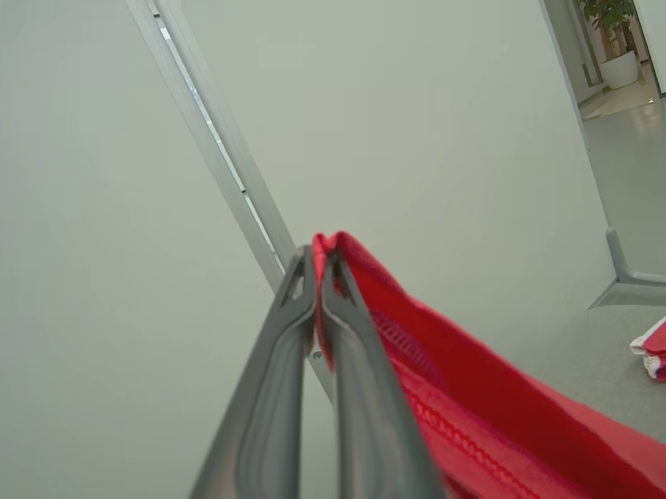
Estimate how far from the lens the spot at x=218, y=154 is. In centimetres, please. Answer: approximately 55.8 cm
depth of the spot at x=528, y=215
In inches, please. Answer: approximately 35.9 in
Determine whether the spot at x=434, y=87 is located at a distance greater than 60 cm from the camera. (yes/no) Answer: yes
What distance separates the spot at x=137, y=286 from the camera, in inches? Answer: approximately 19.6 in
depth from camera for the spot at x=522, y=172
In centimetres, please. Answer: approximately 89.9 cm
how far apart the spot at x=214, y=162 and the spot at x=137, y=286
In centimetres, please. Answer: approximately 23.7 cm
